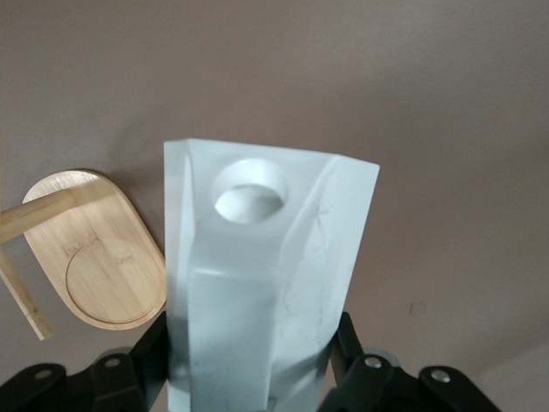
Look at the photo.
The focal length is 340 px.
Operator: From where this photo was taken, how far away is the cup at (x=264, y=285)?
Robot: 9.3 cm.
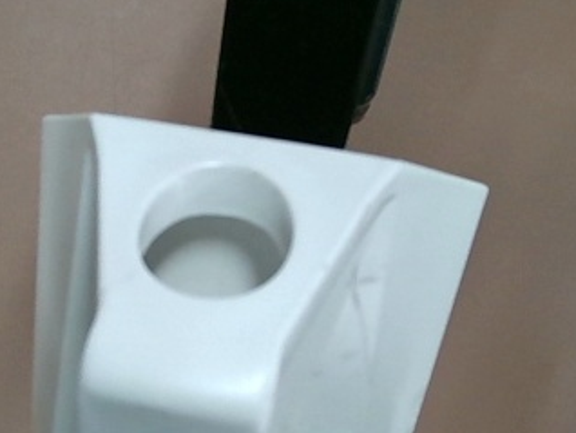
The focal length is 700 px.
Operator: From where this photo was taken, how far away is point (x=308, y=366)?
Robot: 10.9 cm.
